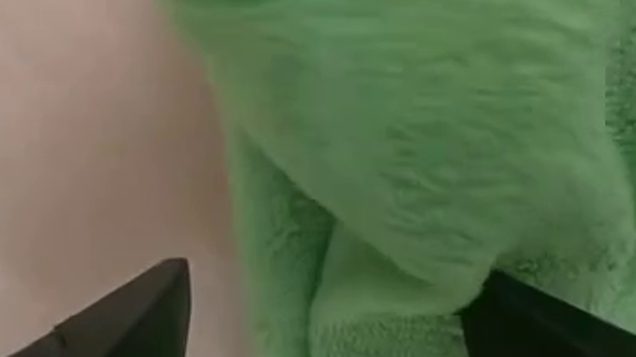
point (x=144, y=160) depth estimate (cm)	13
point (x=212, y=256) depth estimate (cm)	13
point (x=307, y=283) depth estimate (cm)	12
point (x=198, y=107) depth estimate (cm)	12
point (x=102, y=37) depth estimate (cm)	12
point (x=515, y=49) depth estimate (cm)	9
